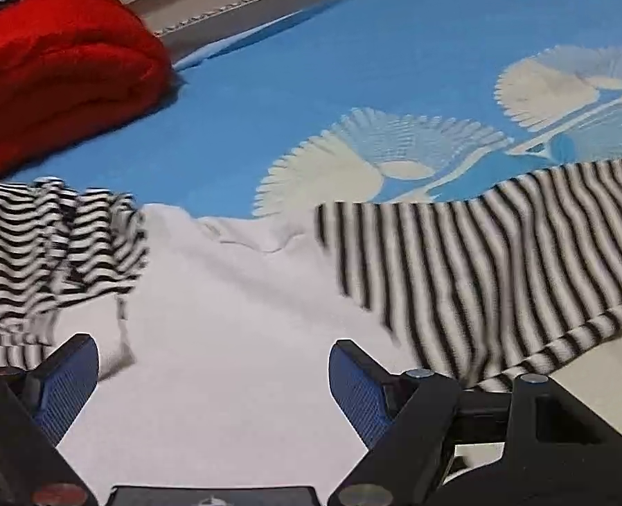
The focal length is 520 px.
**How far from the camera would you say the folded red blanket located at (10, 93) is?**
about 65.6 centimetres

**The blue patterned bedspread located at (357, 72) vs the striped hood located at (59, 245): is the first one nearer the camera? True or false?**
false

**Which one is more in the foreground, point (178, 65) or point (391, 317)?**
point (391, 317)

